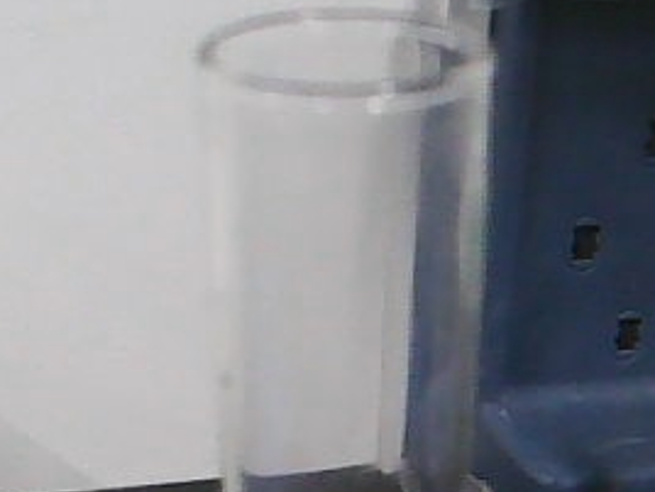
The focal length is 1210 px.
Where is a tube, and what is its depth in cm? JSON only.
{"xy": [345, 113], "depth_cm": 8.1}
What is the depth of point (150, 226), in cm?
61.1
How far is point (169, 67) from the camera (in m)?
0.584
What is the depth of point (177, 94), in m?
0.590
